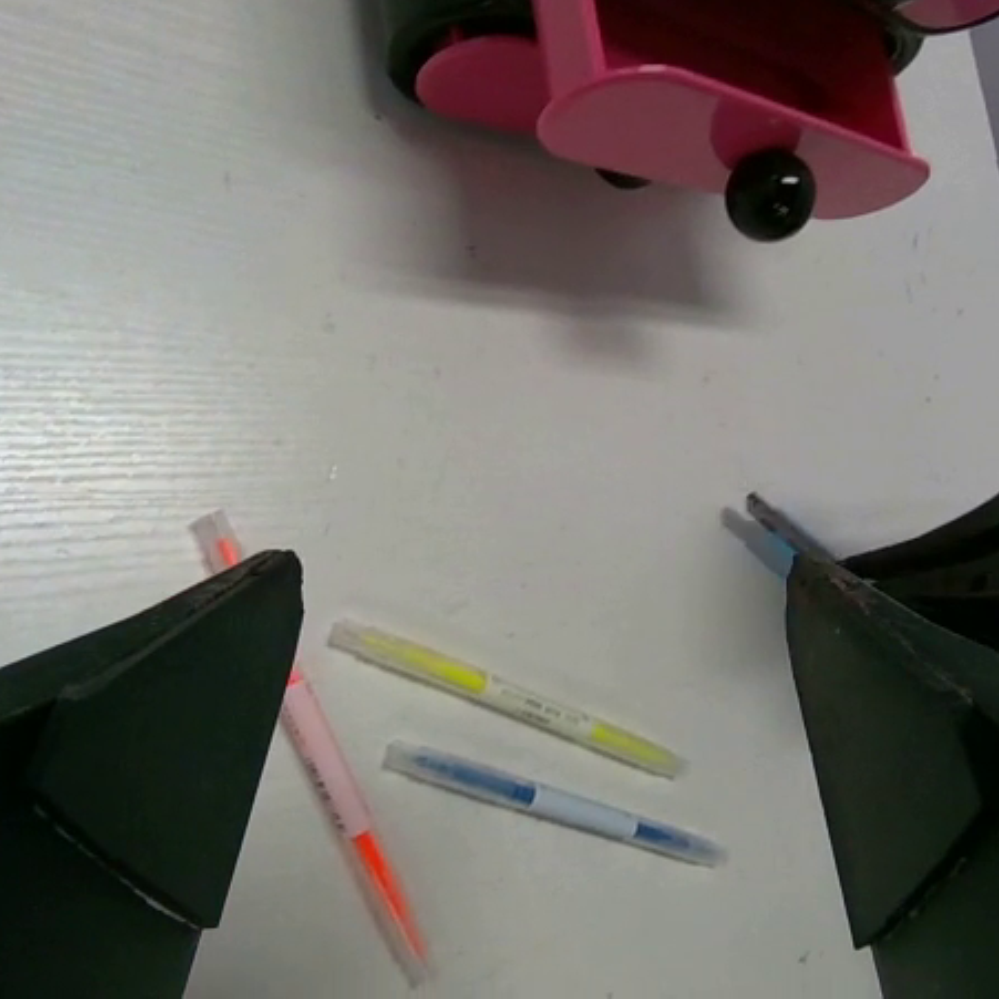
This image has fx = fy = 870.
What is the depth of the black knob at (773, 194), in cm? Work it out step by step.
True size ≈ 3.0 cm
Edge pixels: (725, 194), (816, 194)
Size in the image = 816 − 725 = 91 px
Distance = focal length × true size ÷ size in the image = 870 × 3.0 ÷ 91 = 28.7 cm
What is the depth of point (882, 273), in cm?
52.6
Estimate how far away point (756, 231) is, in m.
0.29
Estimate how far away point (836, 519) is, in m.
0.44
